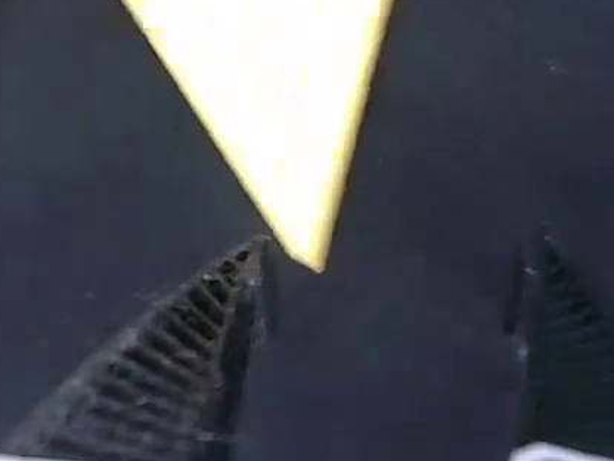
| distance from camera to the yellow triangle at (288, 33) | 15 centimeters |
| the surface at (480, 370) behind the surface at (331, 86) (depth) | 4 centimeters |
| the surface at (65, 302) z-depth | 18 centimeters |
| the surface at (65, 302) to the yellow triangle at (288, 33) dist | 9 centimeters |
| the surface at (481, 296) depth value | 19 centimeters |
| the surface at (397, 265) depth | 18 centimeters |
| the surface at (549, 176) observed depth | 17 centimeters |
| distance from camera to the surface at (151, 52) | 15 centimeters |
